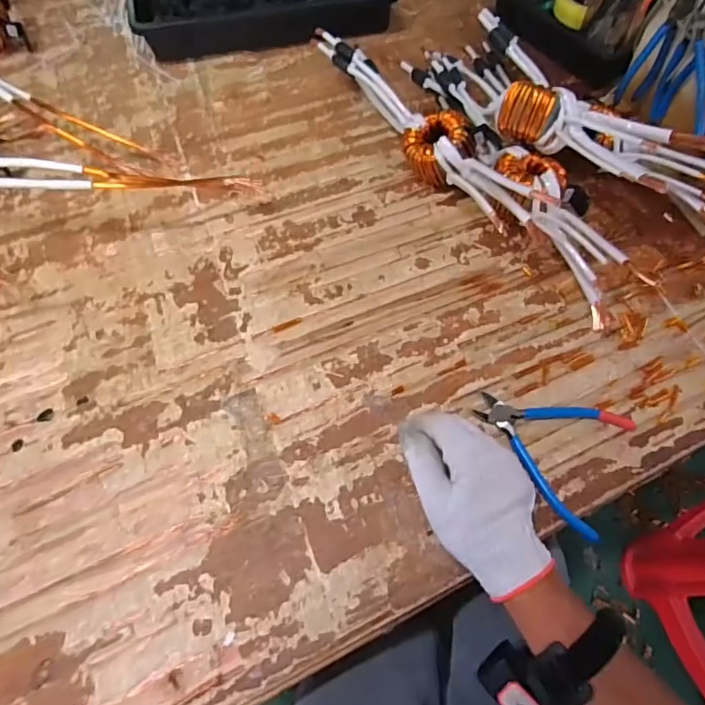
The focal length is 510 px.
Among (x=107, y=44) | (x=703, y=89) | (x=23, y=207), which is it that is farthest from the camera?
(x=107, y=44)

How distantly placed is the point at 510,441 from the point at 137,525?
32.8cm

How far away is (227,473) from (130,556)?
0.092 metres

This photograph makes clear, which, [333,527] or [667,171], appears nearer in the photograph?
[333,527]

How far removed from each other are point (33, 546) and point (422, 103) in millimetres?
650

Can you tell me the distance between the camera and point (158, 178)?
2.113ft

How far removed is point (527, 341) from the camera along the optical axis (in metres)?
0.519

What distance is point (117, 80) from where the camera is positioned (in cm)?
73.0

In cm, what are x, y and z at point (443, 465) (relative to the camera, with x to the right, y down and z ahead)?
(7.5, 8.6, 41.2)

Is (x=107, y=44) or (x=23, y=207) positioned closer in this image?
(x=23, y=207)

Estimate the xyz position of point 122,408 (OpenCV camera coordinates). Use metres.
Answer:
(-0.208, 0.046, 0.523)

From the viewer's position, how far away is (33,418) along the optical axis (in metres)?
0.528

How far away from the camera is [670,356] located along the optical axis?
0.510m

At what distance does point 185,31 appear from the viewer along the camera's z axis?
2.357ft

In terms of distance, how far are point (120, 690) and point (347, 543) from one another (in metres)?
0.183

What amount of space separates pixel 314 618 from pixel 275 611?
0.103 ft

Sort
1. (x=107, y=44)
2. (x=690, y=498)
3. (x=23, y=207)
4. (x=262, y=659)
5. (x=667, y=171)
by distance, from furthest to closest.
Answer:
(x=690, y=498) → (x=107, y=44) → (x=23, y=207) → (x=667, y=171) → (x=262, y=659)

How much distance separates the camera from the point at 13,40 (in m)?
0.755

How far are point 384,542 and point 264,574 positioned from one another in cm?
9.8

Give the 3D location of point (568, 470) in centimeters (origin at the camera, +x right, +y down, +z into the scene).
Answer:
(20.2, 10.6, 46.6)

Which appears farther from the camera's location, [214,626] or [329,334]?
[329,334]

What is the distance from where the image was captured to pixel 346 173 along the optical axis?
632mm

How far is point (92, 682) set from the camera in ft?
1.435
